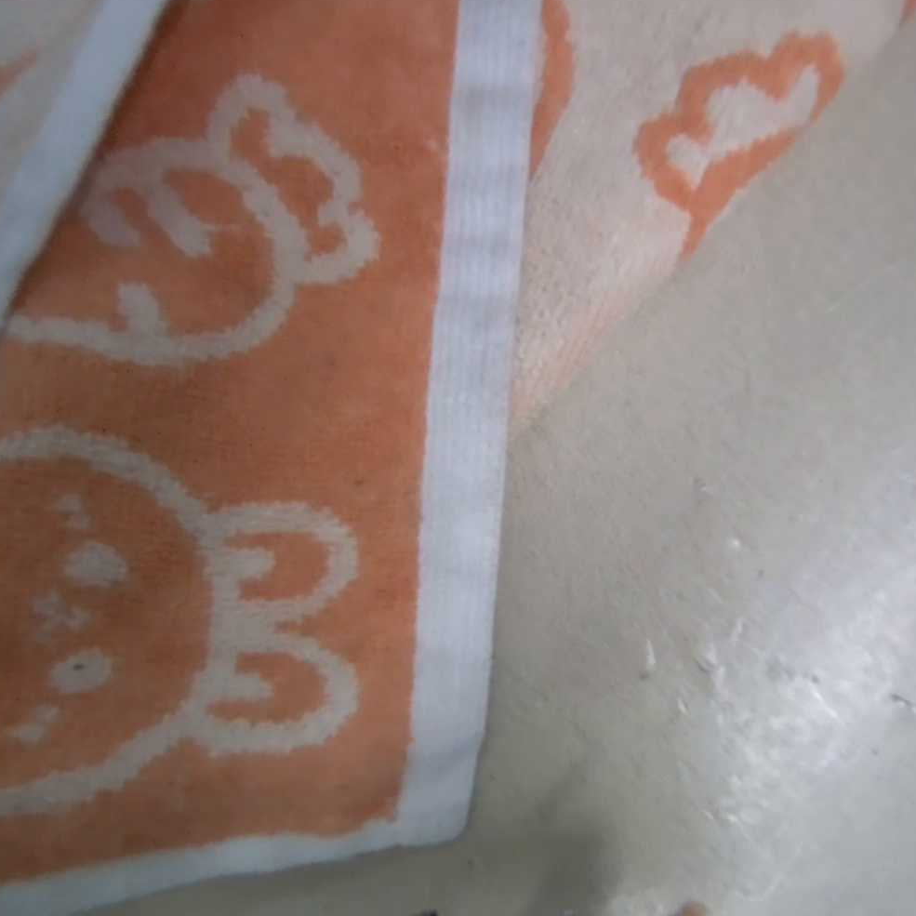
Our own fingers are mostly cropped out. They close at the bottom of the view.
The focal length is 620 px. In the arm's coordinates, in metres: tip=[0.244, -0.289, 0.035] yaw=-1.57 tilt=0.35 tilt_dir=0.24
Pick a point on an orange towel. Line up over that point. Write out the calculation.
Orange towel: at (248, 196)
Spot straight below the gripper: (556, 809)
Offset right in the picture ~ -0.048 m
Offset up in the picture ~ 0.100 m
Picture right, in the arm's axes = (cos(yaw), sin(yaw)) = (cos(-1.57), sin(-1.57)) = (0.001, -1.000)
Picture up, in the arm's axes = (-sin(yaw), cos(yaw)) = (1.000, 0.001)
Move = offset right * picture right + offset up * picture up = -0.048 * (0.001, -1.000) + 0.100 * (1.000, 0.001) = (0.100, 0.048) m
Target = tip + move = (0.244, -0.289) + (0.100, 0.048) = (0.344, -0.241) m
Distance to move = sqrt(0.100**2 + 0.048**2) = 0.111 m
Lined up already (within 0.02 m)? 0.111 >= 0.02, so no
